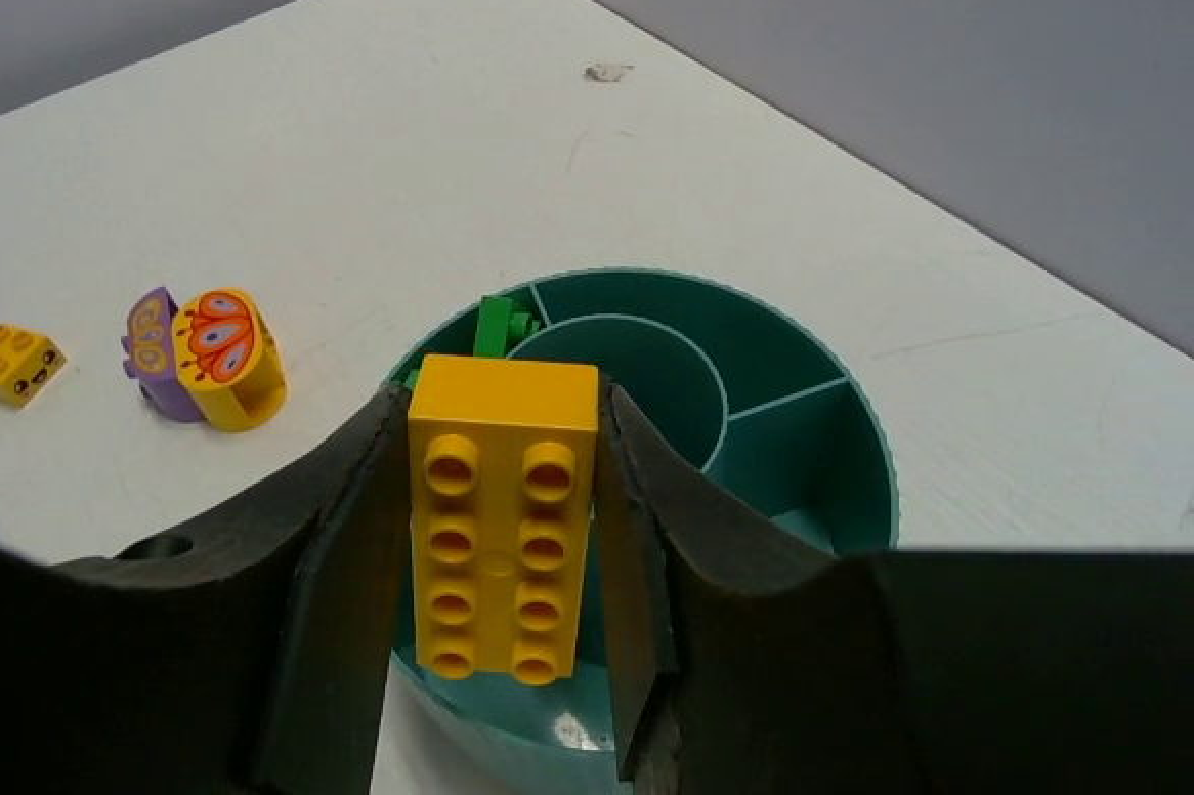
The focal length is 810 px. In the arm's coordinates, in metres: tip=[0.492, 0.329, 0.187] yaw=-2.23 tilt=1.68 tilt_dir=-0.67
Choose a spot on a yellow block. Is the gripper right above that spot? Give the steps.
Yellow block: pixel (504, 431)
Spot straight below the gripper: (505, 404)
Offset right in the picture ≈ 0.001 m
Offset up in the picture ≈ -0.014 m
Picture right, in the arm's axes = (cos(yaw), sin(yaw)) = (cos(-2.23), sin(-2.23)) = (-0.612, -0.790)
Picture up, in the arm's axes = (-sin(yaw), cos(yaw)) = (0.790, -0.612)
Move = offset right * picture right + offset up * picture up = 0.001 * (-0.612, -0.790) + (-0.014) * (0.790, -0.612) = (-0.012, 0.008) m
New position = tip + move = (0.492, 0.329) + (-0.012, 0.008) = (0.480, 0.337) m
Distance to move = sqrt((-0.012)^2 + 0.008^2) = 0.014 m
Lined up (within 0.02 m)? 0.014 < 0.02, so yes
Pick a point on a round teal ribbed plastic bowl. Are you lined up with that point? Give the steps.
Round teal ribbed plastic bowl: pixel (736, 365)
Spot straight below the gripper: (505, 404)
Offset right in the picture ≈ 0.063 m
Offset up in the picture ≈ 0.083 m
Picture right, in the arm's axes = (cos(yaw), sin(yaw)) = (cos(-2.23), sin(-2.23)) = (-0.612, -0.790)
Picture up, in the arm's axes = (-sin(yaw), cos(yaw)) = (0.790, -0.612)
Move = offset right * picture right + offset up * picture up = 0.063 * (-0.612, -0.790) + 0.083 * (0.790, -0.612) = (0.027, -0.101) m
New position = tip + move = (0.492, 0.329) + (0.027, -0.101) = (0.519, 0.228) m
Distance to move = sqrt(0.027^2 + (-0.101)^2) = 0.105 m
Lined up (within 0.02 m)? 0.105 >= 0.02, so no
